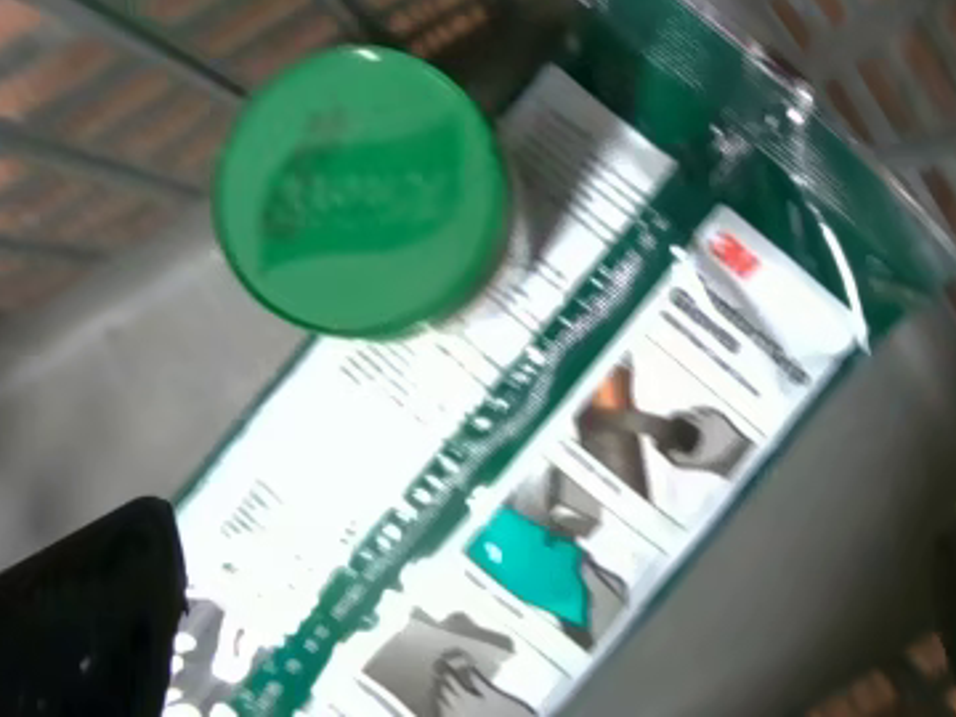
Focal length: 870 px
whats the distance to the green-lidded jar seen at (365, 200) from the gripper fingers 0.113 m away.
